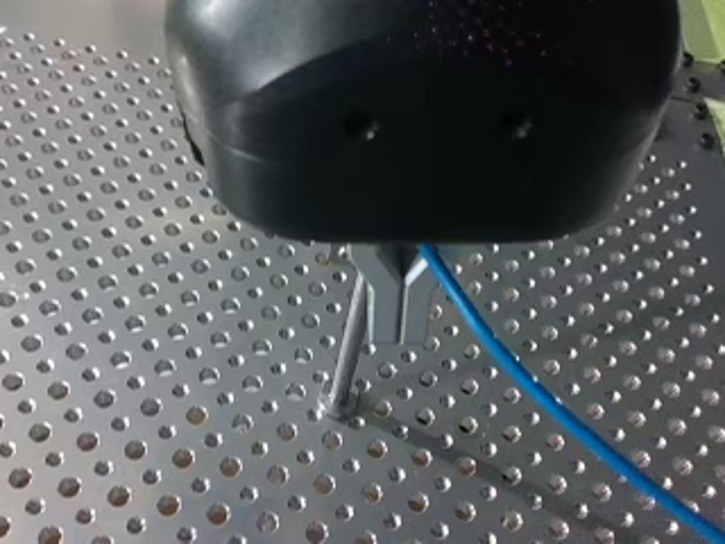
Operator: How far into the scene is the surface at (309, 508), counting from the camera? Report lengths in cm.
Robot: 28.0 cm.
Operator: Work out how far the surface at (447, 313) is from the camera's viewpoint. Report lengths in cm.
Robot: 34.9 cm.
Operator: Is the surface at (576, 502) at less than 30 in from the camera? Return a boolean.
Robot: True
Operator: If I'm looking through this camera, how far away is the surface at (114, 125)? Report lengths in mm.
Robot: 397 mm.
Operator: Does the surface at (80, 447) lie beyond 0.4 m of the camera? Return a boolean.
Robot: False
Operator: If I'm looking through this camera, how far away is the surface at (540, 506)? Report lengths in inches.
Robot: 11.6 in.
